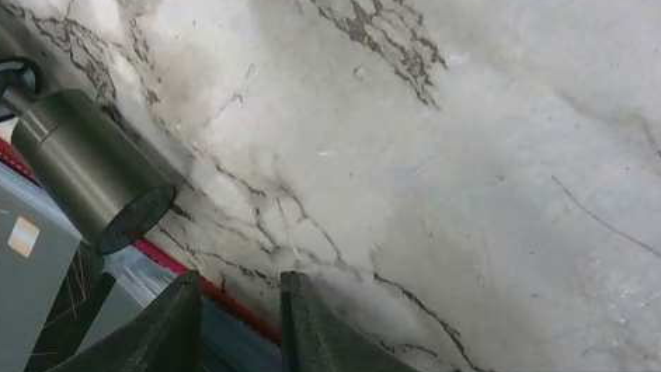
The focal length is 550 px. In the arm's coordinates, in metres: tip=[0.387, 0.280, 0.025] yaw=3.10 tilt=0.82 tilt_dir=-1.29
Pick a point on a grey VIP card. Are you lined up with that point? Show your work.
Grey VIP card: at (2, 258)
Spot straight below the gripper: (253, 278)
Error right in the image: about -0.081 m
Error up in the image: about 0.004 m
Image right, in the arm's axes = (cos(yaw), sin(yaw)) = (cos(3.10), sin(3.10)) = (-0.999, 0.042)
Image up, in the arm's axes = (-sin(yaw), cos(yaw)) = (-0.042, -0.999)
Move = error right * image right + error up * image up = -0.081 * (-0.999, 0.042) + 0.004 * (-0.042, -0.999) = (0.081, -0.007) m
New position = tip + move = (0.387, 0.280) + (0.081, -0.007) = (0.468, 0.273) m
Distance to move = sqrt(0.081^2 + (-0.007)^2) = 0.081 m
Lined up (within 0.02 m)? 0.081 >= 0.02, so no
